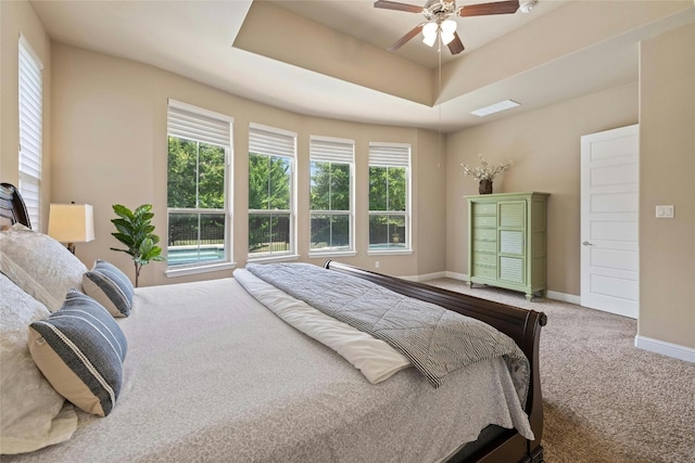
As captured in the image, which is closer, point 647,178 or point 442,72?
point 647,178

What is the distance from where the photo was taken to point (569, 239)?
4.26 metres

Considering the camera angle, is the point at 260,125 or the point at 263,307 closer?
the point at 263,307

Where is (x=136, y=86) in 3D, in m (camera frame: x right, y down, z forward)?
(-2.17, -1.50, 3.20)

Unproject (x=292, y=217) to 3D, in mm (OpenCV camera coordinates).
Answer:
(-833, -214, 4727)

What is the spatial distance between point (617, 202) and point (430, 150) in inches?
113

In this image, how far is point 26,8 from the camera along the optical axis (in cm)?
232

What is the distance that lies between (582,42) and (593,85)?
1054mm

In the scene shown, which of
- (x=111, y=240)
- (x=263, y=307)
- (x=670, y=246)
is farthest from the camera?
(x=111, y=240)

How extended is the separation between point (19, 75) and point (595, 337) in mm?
5184

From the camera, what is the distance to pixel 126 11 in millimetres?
2463

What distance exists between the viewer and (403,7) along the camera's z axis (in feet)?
7.69

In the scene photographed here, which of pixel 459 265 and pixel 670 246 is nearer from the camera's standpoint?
pixel 670 246

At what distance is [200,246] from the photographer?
12.6ft

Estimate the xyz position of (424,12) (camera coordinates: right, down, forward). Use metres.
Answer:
(0.59, -1.70, 2.42)

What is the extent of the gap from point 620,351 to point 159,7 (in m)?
4.72

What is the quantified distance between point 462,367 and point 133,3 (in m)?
3.29

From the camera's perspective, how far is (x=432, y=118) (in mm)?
4980

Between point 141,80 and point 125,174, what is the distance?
99cm

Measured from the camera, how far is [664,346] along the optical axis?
8.63 ft

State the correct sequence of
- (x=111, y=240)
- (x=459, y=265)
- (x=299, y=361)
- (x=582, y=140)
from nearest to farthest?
(x=299, y=361) < (x=111, y=240) < (x=582, y=140) < (x=459, y=265)

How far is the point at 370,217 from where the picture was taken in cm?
541

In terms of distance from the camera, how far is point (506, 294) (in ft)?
15.2
